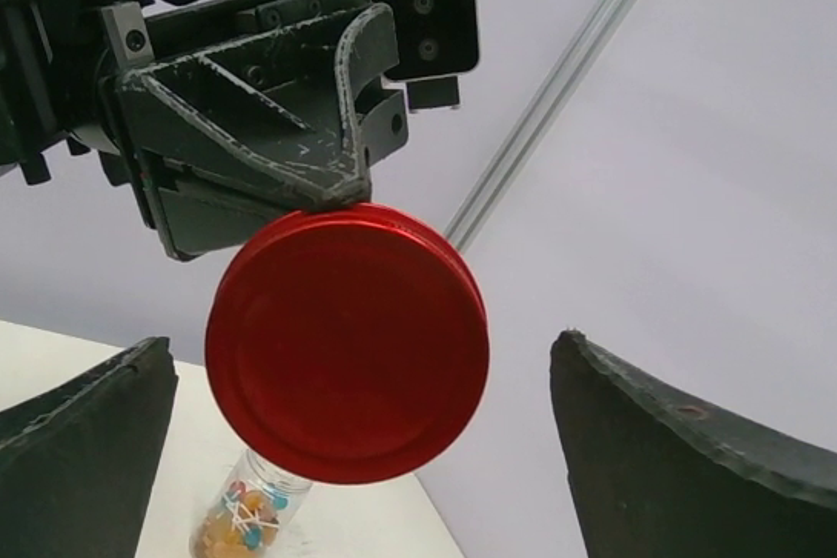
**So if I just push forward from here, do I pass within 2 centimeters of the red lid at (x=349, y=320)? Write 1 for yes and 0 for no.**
1

